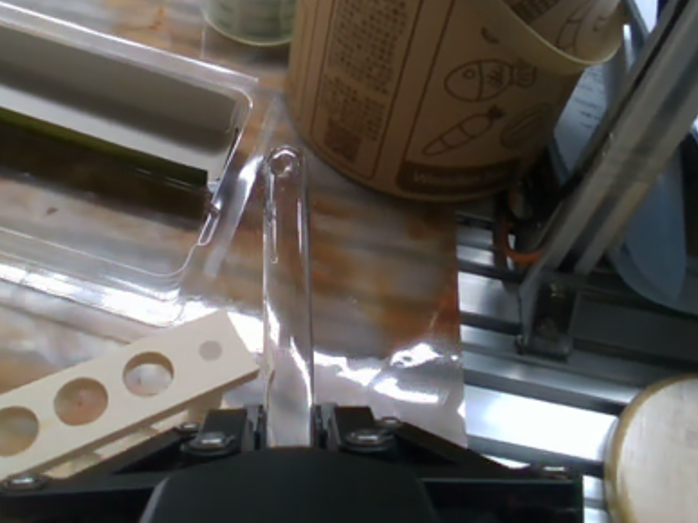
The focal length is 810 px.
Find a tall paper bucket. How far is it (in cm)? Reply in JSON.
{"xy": [457, 11], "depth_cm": 43.1}
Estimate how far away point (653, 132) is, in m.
0.398
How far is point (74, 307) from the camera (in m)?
0.461
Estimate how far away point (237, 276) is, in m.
0.492
